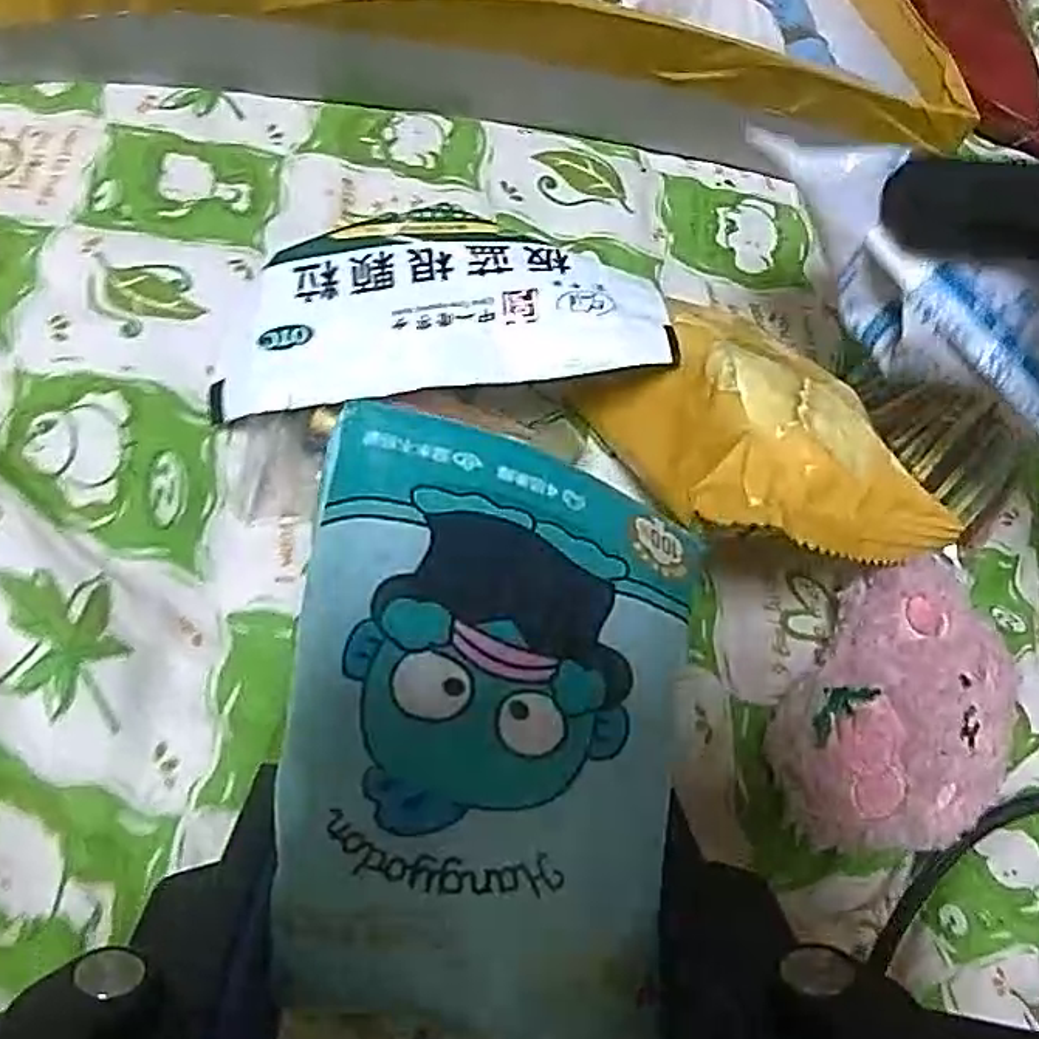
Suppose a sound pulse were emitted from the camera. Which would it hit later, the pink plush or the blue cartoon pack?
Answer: The pink plush
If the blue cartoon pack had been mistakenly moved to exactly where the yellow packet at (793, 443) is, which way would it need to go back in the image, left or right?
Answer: Left
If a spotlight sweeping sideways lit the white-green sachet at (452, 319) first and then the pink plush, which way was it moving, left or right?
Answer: Right
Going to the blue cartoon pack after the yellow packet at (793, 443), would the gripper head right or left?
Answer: Left
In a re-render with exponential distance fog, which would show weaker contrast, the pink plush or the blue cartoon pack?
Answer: The pink plush
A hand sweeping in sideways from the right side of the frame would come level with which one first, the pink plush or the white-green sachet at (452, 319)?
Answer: The pink plush
